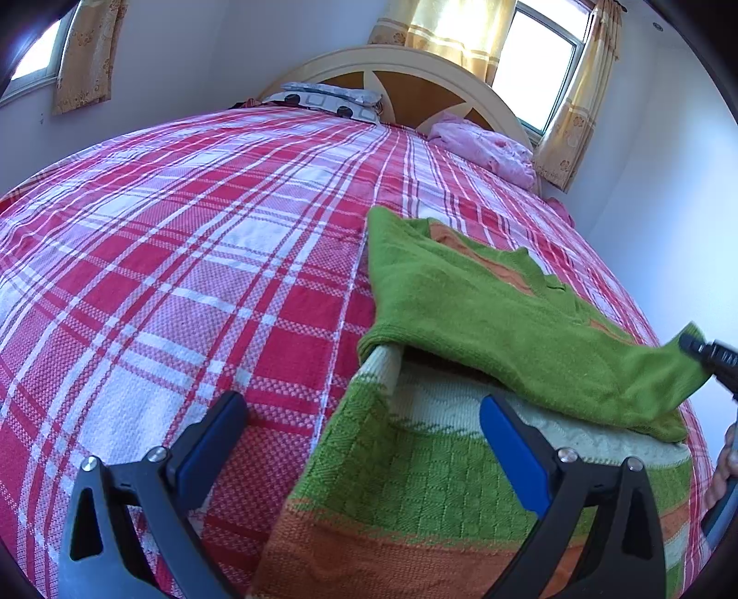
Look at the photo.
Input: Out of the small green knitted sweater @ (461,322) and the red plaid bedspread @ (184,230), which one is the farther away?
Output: The red plaid bedspread.
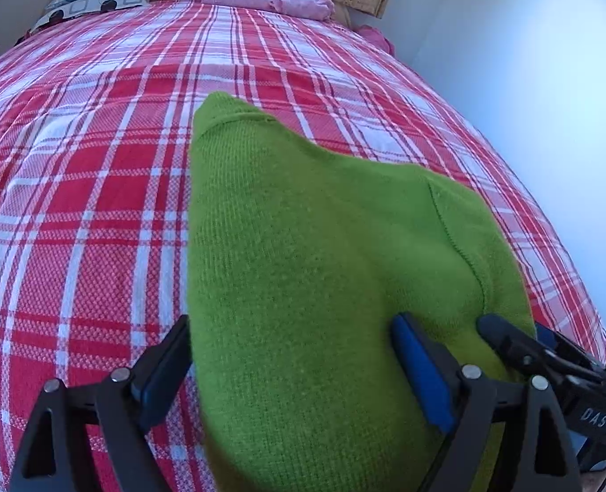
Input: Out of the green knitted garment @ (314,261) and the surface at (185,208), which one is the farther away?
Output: The surface at (185,208).
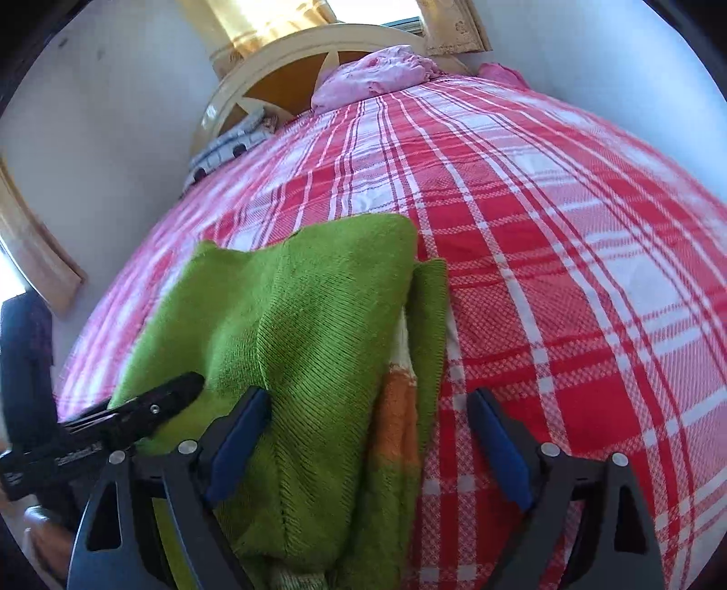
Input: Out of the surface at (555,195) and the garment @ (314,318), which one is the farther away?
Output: The surface at (555,195).
